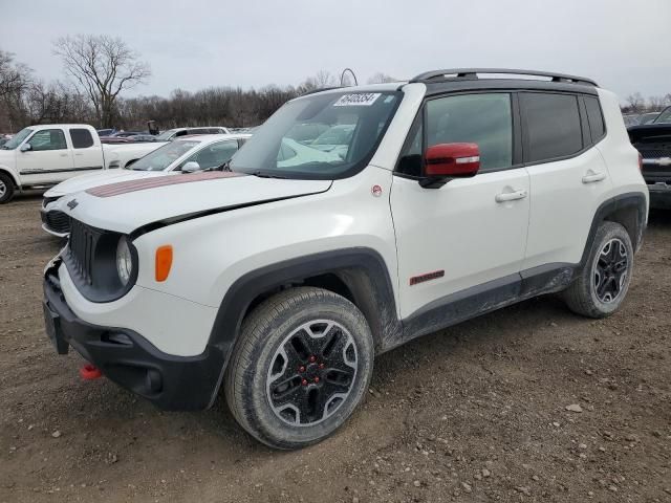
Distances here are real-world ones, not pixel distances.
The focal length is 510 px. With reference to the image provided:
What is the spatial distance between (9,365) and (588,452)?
3630mm

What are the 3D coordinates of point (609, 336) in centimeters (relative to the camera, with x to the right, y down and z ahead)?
(201, 63, 375)

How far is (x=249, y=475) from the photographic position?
7.82 ft

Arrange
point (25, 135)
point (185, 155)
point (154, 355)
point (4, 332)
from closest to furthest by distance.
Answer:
point (154, 355)
point (4, 332)
point (185, 155)
point (25, 135)

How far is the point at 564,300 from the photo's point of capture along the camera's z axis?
4.03 metres

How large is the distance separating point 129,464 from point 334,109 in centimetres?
227

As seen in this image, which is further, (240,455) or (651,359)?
(651,359)

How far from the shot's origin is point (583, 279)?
3799mm

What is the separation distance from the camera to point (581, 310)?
3.98m

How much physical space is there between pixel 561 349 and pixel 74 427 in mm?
3109

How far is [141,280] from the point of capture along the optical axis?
211 cm

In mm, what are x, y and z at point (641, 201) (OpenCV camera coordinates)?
(2424, -395, 4055)

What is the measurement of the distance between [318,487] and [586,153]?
9.54 feet

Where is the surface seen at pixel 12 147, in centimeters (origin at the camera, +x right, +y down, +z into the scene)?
(-755, -244, 1194)

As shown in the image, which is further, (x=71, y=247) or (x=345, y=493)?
(x=71, y=247)

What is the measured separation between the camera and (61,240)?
299 inches

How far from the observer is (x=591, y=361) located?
3.39 metres

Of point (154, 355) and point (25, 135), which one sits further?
point (25, 135)

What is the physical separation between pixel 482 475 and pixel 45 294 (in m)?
2.40

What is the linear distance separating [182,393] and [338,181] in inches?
48.4

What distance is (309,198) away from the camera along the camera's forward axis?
2.43 m

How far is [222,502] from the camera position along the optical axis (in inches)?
87.5

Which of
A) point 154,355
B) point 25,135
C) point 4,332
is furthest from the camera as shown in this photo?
point 25,135
